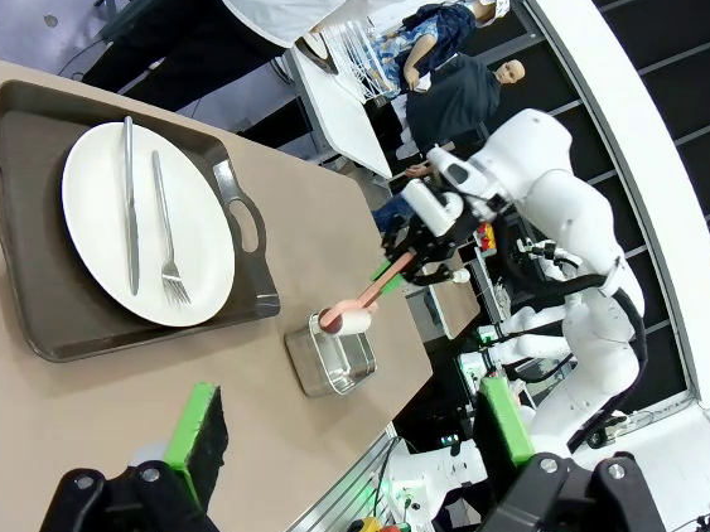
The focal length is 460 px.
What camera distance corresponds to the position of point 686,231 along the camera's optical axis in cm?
346.2

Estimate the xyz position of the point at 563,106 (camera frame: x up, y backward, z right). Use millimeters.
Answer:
(1536, -3946, 2016)

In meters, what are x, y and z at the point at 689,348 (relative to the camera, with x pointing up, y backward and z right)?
(-0.791, -3.544, 3.218)

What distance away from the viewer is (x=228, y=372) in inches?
20.71

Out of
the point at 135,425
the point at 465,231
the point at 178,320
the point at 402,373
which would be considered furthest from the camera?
the point at 402,373

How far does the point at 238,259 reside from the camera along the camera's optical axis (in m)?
0.635

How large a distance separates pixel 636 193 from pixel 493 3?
8.905 ft

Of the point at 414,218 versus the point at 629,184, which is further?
the point at 629,184

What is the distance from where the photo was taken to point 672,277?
3555mm

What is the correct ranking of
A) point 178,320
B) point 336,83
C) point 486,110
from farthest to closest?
point 486,110 > point 336,83 > point 178,320

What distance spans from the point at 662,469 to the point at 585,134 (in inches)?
121.17

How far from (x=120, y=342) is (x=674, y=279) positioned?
176.83 inches

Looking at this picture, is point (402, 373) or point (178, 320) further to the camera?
point (402, 373)

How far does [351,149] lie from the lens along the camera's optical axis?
4.610 ft

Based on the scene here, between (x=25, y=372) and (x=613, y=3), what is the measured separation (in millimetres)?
4924

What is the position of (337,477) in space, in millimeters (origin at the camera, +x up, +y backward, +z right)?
(-313, -632, -25)

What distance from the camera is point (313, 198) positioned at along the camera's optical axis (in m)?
0.953

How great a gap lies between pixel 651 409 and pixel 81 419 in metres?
4.956

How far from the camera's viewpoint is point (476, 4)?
1.879m

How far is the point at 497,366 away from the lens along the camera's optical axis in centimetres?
210.9

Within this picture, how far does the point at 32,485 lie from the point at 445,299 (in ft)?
6.877

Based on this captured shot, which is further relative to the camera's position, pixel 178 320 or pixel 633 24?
pixel 633 24

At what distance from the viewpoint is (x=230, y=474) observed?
45.4 cm
